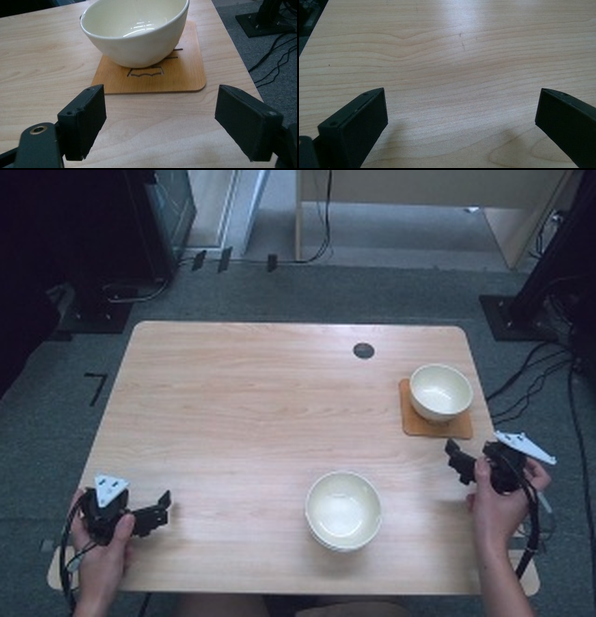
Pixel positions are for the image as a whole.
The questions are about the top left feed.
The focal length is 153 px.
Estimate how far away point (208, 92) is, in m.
0.162
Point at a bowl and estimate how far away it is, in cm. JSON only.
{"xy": [135, 29], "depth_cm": 23.1}
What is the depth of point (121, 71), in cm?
20.1
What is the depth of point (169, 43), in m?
0.157
